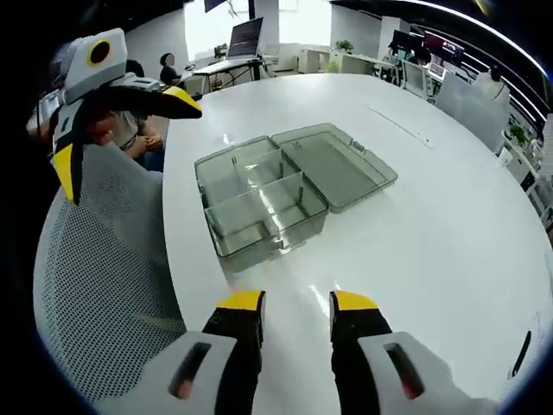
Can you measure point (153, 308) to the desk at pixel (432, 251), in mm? 365 mm or so.
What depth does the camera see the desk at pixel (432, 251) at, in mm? About 187 mm.
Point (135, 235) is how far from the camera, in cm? It's roughly 18.9 cm from the lens.
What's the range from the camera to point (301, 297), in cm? 16.8 cm or so.
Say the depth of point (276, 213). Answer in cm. 23.0 cm, roughly.
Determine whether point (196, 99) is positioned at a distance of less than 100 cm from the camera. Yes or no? Yes
